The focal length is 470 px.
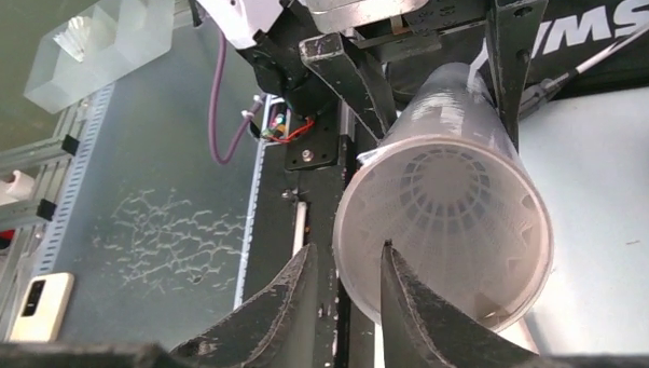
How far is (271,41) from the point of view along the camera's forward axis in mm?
500

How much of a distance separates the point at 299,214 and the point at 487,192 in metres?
0.40

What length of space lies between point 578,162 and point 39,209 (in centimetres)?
76.6

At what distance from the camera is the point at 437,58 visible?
550 millimetres

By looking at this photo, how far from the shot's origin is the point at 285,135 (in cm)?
61.4

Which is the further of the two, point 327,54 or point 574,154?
point 574,154

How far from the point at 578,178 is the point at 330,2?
365 millimetres

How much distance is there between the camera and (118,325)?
0.59 meters

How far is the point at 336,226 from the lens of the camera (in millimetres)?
144

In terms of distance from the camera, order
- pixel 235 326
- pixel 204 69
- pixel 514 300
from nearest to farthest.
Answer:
1. pixel 235 326
2. pixel 514 300
3. pixel 204 69

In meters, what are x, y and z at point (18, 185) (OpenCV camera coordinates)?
(-0.523, 0.003, 0.826)

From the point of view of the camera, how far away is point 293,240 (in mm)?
534

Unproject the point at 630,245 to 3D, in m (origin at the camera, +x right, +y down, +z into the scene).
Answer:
(0.265, 0.053, 0.383)

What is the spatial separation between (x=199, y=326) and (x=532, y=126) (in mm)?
427

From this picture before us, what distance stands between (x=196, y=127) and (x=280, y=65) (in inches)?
9.54

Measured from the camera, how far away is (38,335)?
24.79 inches

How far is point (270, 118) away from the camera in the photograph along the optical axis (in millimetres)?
651

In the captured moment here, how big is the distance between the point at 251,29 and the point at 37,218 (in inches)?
20.21

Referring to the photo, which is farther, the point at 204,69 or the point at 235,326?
the point at 204,69

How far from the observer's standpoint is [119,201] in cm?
70.5

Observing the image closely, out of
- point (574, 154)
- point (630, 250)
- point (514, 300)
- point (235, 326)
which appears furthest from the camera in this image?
point (574, 154)

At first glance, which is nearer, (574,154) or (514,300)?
(514,300)

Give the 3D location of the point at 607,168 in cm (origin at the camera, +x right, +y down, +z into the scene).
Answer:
(26.7, -1.4, 42.1)
